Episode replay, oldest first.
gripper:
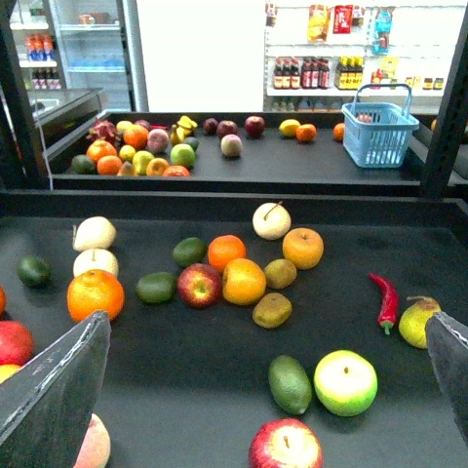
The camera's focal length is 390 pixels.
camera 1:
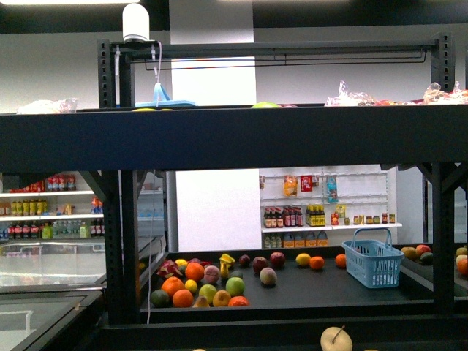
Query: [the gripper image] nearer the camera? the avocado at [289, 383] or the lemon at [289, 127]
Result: The avocado is in front.
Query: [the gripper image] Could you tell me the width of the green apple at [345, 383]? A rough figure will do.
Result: Roughly 3 in.
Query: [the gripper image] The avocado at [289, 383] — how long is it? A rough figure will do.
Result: It's 3 in long.
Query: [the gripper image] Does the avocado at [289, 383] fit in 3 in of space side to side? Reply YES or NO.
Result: YES
